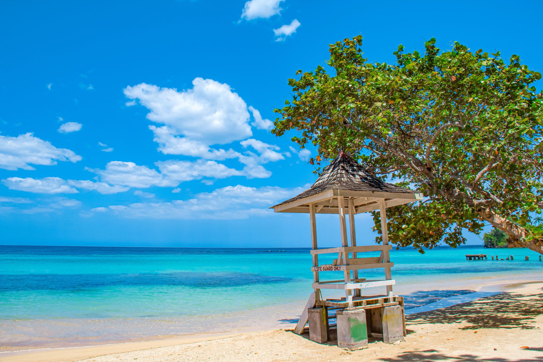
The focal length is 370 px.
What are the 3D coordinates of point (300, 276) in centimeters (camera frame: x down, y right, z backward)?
(795, 244, -3091)

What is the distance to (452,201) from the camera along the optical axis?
353 inches

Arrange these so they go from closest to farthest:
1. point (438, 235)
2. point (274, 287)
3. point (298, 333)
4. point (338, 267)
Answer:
point (338, 267), point (298, 333), point (438, 235), point (274, 287)

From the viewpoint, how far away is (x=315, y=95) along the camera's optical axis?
9008 mm

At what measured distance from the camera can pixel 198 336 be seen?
10055 mm

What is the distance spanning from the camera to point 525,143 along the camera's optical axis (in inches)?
311

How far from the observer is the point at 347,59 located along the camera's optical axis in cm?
1040

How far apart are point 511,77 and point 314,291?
20.8ft

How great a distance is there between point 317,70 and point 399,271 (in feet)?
102

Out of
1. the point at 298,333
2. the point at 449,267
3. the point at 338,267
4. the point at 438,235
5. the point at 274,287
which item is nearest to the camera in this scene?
the point at 338,267

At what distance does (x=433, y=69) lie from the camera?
29.4ft

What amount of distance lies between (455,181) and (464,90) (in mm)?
2128

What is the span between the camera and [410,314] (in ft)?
35.7

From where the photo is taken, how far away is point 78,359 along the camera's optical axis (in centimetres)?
735

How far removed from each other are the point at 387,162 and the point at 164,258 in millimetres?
63883

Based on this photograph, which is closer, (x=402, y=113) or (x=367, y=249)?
(x=367, y=249)

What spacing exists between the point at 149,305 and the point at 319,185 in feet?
38.5

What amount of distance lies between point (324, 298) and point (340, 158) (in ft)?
37.2

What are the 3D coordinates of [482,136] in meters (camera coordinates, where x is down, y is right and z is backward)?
(-0.93, 4.40, -7.75)

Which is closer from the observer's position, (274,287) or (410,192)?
(410,192)

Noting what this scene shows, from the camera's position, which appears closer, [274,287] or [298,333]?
[298,333]

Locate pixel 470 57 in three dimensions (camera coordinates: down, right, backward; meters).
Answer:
(-2.68, 4.31, -8.05)

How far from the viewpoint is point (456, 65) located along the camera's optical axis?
26.4 ft
